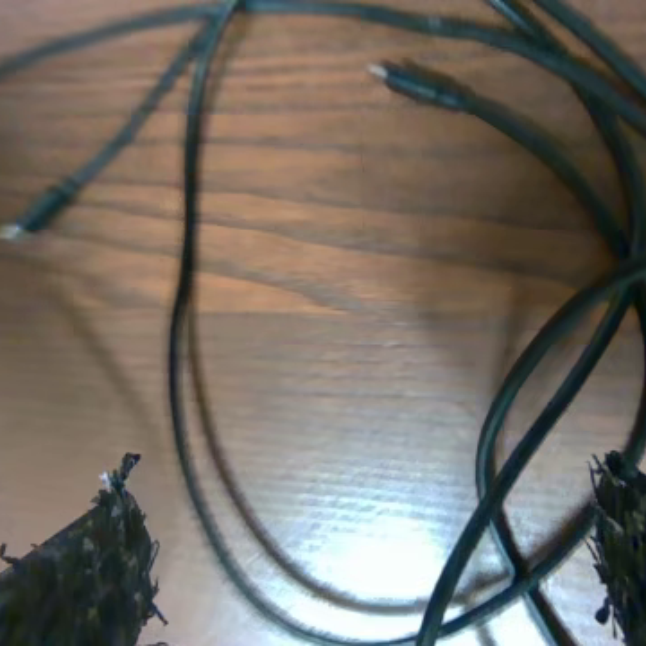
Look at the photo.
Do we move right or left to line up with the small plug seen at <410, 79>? right
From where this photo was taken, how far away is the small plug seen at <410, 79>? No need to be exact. around 190 mm
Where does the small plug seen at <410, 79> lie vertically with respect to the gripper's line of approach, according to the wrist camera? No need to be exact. up by 64 mm
